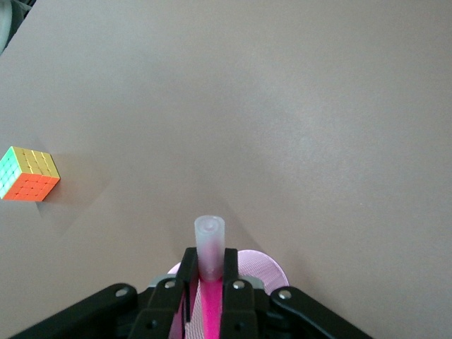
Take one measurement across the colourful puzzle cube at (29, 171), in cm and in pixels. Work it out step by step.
True size ≈ 8.0 cm
Edges: (28, 200), (30, 149)
Apparent size = √((30 - 28)² + (200 - 149)²) = 51 px
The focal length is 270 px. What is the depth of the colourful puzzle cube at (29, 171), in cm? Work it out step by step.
Depth = focal length · true size / apparent size = 270 · 8.0 / 51 = 42.4 cm
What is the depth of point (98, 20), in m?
0.47
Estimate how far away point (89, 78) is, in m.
0.45
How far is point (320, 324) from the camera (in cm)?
9.3
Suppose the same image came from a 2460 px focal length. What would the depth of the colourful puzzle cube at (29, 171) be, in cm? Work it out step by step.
Depth = focal length · true size / apparent size = 2460 · 8.0 / 51 = 385.9 cm
